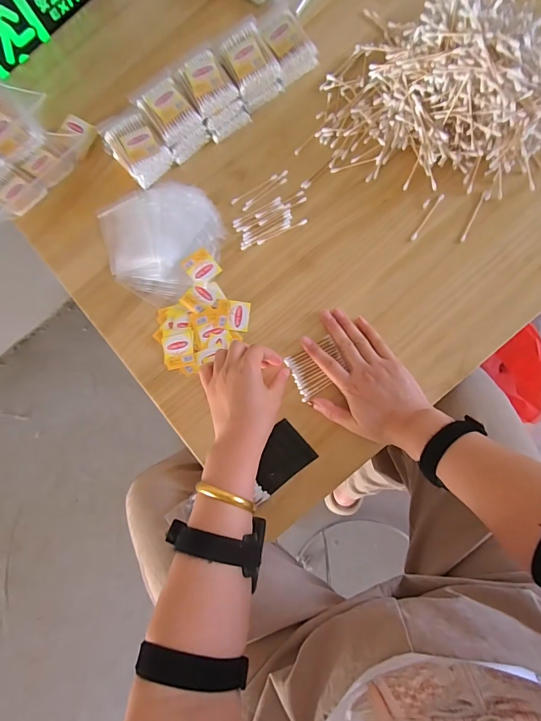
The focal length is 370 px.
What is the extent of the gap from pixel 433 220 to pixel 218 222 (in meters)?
0.279

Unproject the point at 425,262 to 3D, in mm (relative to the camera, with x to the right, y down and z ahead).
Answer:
(197, -124, 475)

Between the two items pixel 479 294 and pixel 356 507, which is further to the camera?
pixel 356 507

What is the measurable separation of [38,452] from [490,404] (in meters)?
1.064

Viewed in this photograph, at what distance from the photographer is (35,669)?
3.054ft

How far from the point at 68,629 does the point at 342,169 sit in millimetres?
1214

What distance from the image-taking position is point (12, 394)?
1.039 m

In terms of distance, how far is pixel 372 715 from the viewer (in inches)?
9.63

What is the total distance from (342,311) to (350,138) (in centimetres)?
23.2

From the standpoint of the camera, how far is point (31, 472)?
100.0cm

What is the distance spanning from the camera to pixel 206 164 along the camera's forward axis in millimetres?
517

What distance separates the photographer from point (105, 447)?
1.011m

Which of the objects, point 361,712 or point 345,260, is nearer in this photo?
point 361,712

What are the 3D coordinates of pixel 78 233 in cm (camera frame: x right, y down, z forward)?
(-27.4, -18.2, 53.6)

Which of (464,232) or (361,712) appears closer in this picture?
(361,712)

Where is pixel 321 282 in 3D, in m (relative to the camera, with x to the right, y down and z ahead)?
(0.067, -0.103, 0.490)

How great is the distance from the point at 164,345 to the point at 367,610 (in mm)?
381

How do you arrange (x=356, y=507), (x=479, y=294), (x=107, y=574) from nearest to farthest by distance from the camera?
(x=479, y=294)
(x=356, y=507)
(x=107, y=574)

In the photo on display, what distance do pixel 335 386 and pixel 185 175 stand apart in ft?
1.167

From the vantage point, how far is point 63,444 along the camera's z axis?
1012 millimetres

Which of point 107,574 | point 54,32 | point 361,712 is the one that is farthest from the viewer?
point 107,574

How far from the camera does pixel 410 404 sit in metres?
0.428

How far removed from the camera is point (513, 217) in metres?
0.465
